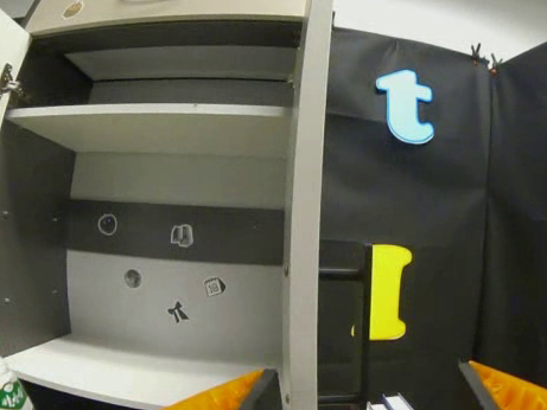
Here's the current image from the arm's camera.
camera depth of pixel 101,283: 0.730 meters
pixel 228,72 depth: 0.722 meters
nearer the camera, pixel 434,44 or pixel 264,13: pixel 264,13
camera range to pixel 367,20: 1.259 meters
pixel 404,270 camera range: 1.133 meters
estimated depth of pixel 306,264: 0.198 meters
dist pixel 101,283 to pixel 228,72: 0.548 meters
